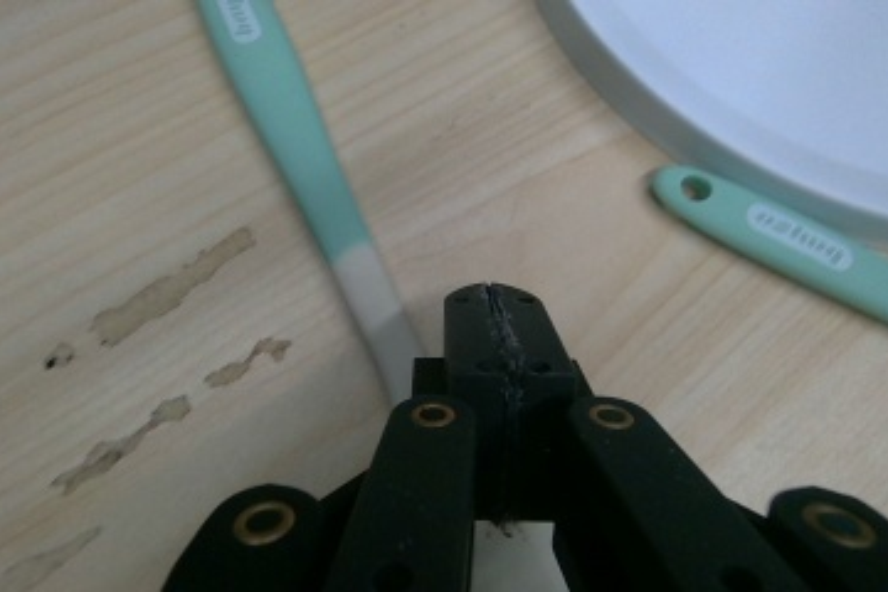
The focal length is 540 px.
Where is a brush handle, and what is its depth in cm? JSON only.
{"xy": [758, 228], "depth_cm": 11.9}
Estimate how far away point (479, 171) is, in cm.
12.9
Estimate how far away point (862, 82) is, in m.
0.131
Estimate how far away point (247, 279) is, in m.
0.119
